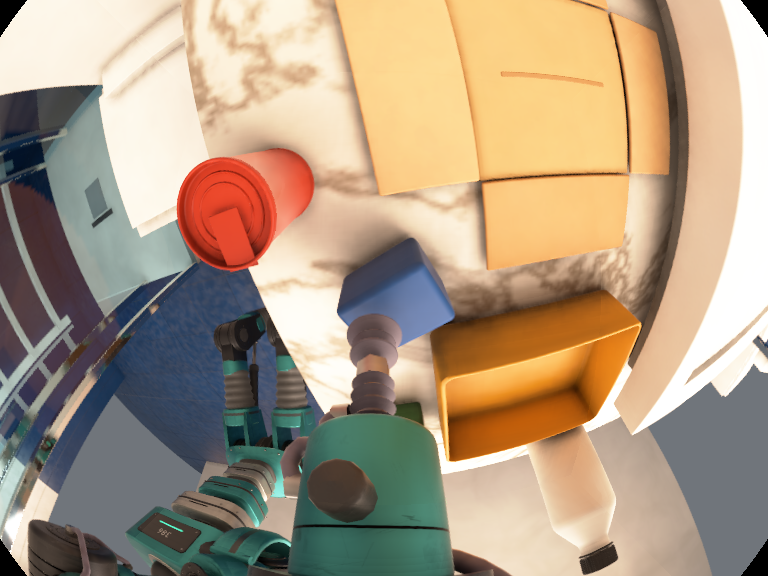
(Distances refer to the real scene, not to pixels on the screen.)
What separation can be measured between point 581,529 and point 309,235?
12.93 inches

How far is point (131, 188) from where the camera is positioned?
407mm

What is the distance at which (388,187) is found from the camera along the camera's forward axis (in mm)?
136

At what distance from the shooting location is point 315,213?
0.496 ft

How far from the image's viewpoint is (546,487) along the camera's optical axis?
188 mm

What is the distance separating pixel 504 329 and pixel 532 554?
7.940 feet

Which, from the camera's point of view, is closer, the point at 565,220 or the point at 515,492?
the point at 565,220

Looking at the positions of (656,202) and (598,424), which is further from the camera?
(598,424)

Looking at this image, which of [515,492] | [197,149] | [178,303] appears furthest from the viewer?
[515,492]

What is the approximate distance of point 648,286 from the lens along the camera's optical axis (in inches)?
7.11

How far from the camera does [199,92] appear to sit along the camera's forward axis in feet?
0.354

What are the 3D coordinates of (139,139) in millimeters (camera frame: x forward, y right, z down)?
(356, -513, -312)

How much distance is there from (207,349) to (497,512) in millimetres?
2425

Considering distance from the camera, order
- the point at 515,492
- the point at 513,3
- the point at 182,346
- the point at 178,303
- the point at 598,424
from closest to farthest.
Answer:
the point at 513,3
the point at 598,424
the point at 178,303
the point at 182,346
the point at 515,492

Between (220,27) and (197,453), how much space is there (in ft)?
11.777

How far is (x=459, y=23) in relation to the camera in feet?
0.300

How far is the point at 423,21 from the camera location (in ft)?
0.296

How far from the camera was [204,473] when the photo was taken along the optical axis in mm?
2179

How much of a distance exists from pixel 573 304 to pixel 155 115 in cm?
71.5

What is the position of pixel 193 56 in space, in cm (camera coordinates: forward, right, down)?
(9.4, -11.3, -13.8)

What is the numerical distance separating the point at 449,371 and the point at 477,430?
0.434 feet

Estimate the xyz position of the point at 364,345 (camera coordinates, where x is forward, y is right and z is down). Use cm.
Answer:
(10.7, -0.8, 2.3)

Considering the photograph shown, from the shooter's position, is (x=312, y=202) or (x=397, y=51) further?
(x=312, y=202)
